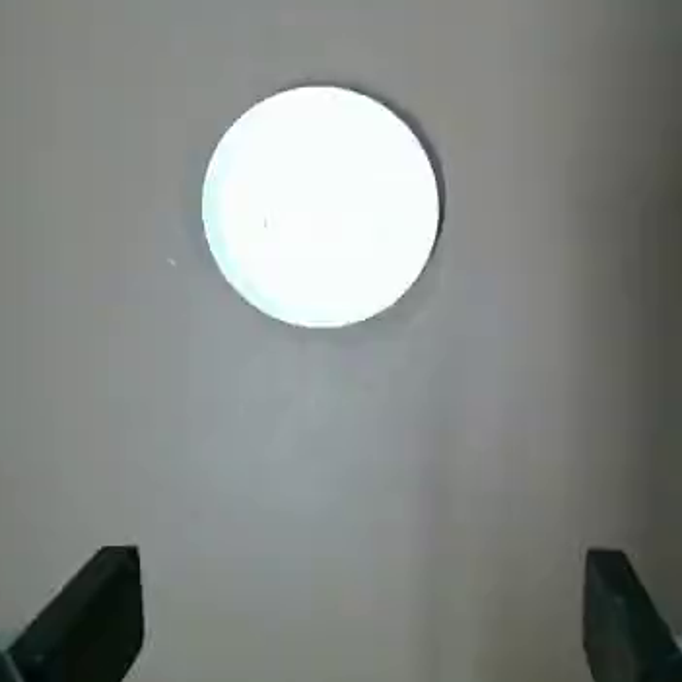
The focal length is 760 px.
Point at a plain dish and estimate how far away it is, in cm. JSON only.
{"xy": [321, 206], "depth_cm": 59.1}
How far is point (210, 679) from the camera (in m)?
0.668
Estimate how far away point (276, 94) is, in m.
0.587
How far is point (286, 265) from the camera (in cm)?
59.9
